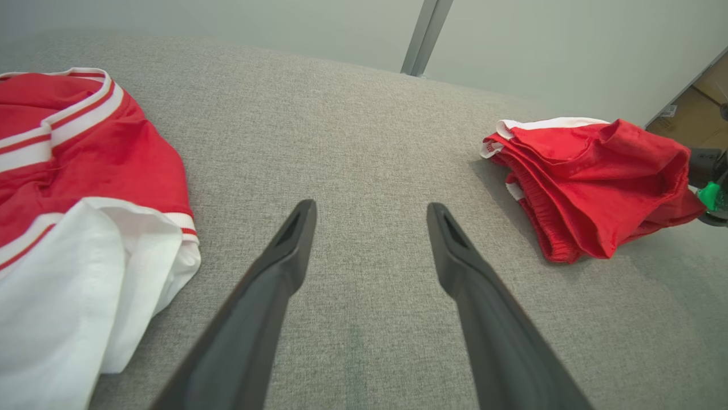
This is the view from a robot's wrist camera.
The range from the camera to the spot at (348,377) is 5.9 inches.
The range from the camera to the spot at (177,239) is 5.3 inches.
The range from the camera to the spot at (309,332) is 6.1 inches.
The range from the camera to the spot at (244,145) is 8.5 inches.
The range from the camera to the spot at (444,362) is 6.5 inches.
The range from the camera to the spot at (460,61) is 27.0 inches.
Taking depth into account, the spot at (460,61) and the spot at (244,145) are 26.0 inches apart.
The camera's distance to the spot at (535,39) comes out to 25.8 inches.
